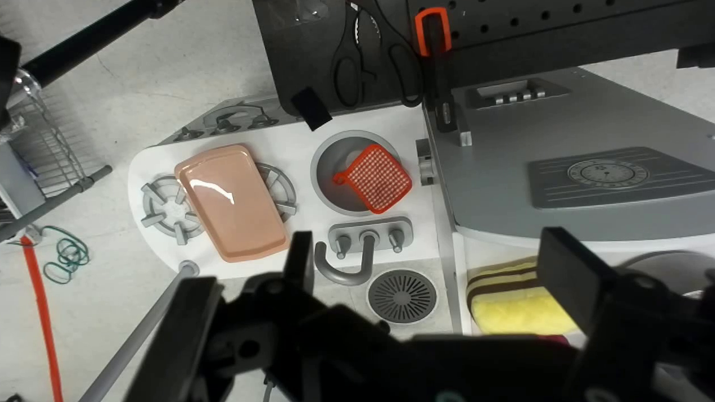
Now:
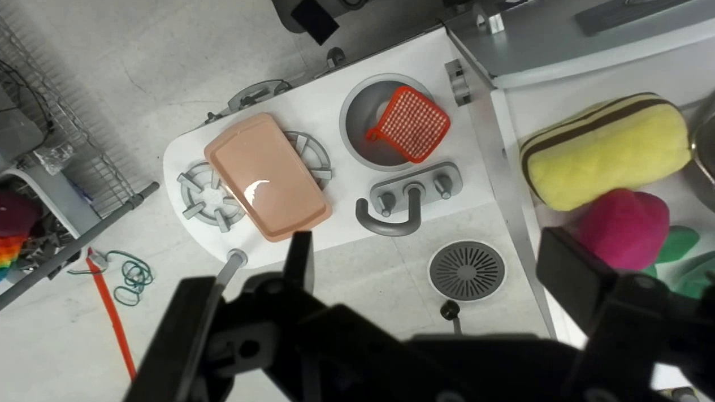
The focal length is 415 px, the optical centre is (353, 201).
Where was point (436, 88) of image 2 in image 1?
[404, 153]
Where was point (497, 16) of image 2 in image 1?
[468, 133]
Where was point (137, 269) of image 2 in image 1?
[73, 248]
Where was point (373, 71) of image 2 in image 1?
[350, 126]
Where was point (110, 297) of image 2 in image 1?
[38, 271]
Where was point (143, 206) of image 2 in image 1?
[92, 188]
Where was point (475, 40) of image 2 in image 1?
[445, 144]
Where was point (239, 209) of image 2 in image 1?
[199, 226]
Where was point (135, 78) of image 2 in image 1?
[105, 59]
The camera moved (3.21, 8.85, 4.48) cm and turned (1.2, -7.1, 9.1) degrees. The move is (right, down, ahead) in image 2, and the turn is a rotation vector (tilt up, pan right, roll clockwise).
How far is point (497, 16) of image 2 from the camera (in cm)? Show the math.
Match in image 1: (468, 133)
Lens distortion: small
Corrected for the turn = (468, 133) rotated by (-1.2, 7.1, -9.1) degrees = (513, 117)
Shift in y = 117 − 16 = 101 px
Pixels from centre = 117 − 201 = -84 px
Depth = (focal length × move down − pixels from centre × move ahead) ÷ shift = (415 × 8.85 − (-84) × 4.48) ÷ 101 = (3672.75 − (-376.32)) ÷ 101 = 4049.07 ÷ 101 = 40.1 cm
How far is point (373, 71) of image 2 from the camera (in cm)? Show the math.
Match in image 1: (350, 126)
Lens distortion: small
Corrected for the turn = (350, 126) rotated by (-1.2, 7.1, -9.1) degrees = (390, 132)
Shift in y = 132 − 71 = 61 px
Pixels from centre = 132 − 201 = -69 px
Depth = (focal length × move down − pixels from centre × move ahead) ÷ shift = (415 × 8.85 − (-69) × 4.48) ÷ 61 = (3672.75 − (-309.12)) ÷ 61 = 3981.87 ÷ 61 = 65.3 cm
